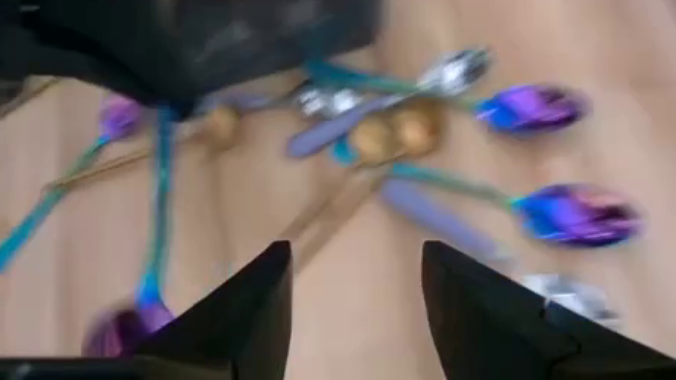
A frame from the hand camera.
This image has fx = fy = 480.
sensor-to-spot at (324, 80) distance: 383 millimeters
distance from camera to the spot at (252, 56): 364 millimeters
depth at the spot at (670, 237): 322 millimeters
